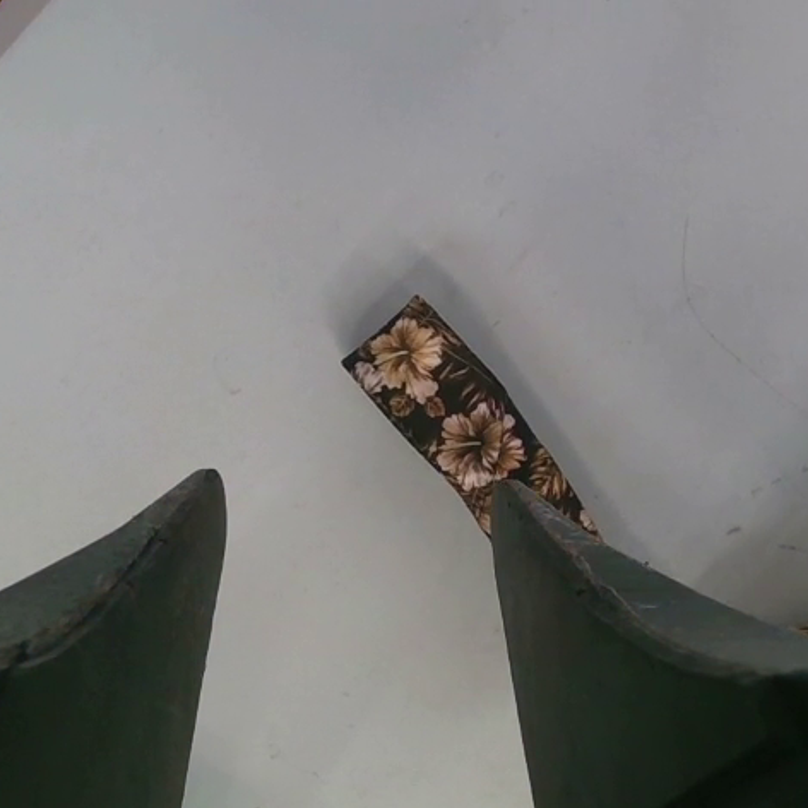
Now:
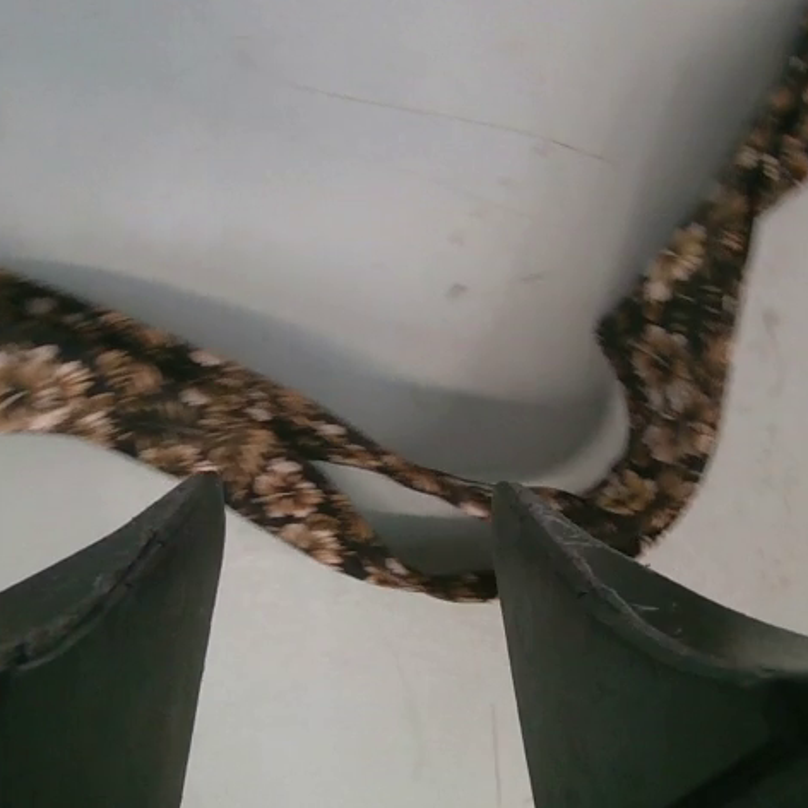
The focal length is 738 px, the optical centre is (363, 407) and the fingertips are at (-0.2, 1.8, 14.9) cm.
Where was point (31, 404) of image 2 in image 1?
[480, 457]
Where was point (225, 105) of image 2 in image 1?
[666, 322]
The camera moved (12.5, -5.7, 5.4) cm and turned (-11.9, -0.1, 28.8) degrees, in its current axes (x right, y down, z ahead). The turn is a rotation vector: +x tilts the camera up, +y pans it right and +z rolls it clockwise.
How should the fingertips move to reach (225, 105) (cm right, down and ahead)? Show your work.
Same point in image 1: (666, 322)
Lens distortion: small
With the camera's turn undone = (666, 322) rotated by (11.9, 0.1, -28.8) degrees = (565, 18)
Parallax in x = 565 - 225 = 340 px
Pixels from centre = 565 - 363 = 202 px
Depth = (focal length * move right - pixels from centre * move ahead) / parallax = (738 * 12.5 - 202 * 5.4) / 340 = (9225 - 1090.8) / 340 = 8134.2 / 340 = 23.9 cm
Right of the camera = (x - centre x) * depth / focal length = (225 - 363) * 23.9 / 738 = -4.5 cm
Down from the camera = (y - centre y) * depth / focal length = (105 - 407) * 23.9 / 738 = -9.8 cm
From the fingertips = (right, down, depth) - fingertips = (-4.5, -9.8, 23.9) - (-0.2, 1.8, 14.9) = (-4.3, -11.6, 9.0) cm
Is that point where the fingertips would close? no
